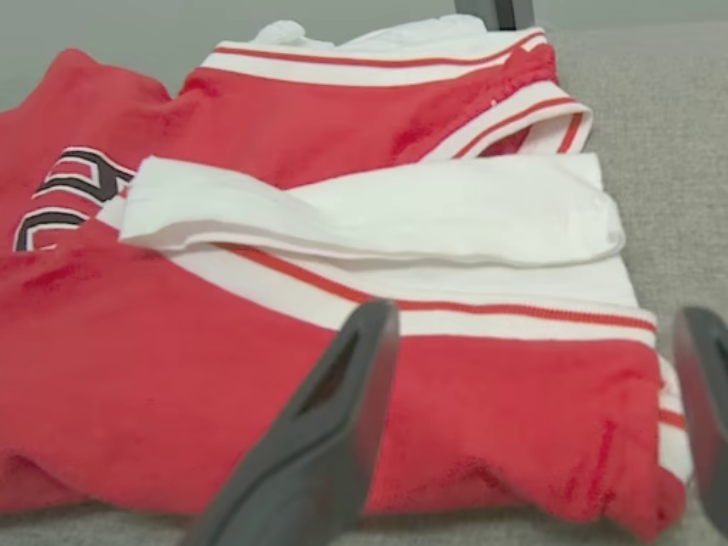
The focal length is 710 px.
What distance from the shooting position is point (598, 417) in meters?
0.126

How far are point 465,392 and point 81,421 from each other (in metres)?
0.081

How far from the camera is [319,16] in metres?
0.684

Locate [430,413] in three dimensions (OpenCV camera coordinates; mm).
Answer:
(13, 28, 140)

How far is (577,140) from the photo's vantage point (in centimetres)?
23.2

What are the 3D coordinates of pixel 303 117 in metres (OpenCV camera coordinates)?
(-0.021, -0.058, 0.279)

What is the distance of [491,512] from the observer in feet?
0.459

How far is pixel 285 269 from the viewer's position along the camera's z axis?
186mm

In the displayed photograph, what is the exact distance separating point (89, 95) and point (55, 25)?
20.76 inches

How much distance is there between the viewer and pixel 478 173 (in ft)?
0.670

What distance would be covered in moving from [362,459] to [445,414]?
53mm

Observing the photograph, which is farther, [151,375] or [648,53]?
[648,53]

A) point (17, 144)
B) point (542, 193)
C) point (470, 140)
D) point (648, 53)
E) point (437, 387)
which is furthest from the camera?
point (17, 144)

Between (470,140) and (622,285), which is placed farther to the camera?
(470,140)

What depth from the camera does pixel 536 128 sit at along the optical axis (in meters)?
0.237

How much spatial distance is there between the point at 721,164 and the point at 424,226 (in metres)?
0.099

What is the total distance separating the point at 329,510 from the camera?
81 millimetres

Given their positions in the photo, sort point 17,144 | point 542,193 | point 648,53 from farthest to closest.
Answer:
point 17,144
point 648,53
point 542,193

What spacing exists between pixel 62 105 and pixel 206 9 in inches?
17.02

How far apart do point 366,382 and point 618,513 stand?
0.059 m

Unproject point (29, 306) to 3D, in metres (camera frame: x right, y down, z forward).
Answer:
(-0.084, 0.009, 0.208)

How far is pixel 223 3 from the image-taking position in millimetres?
708
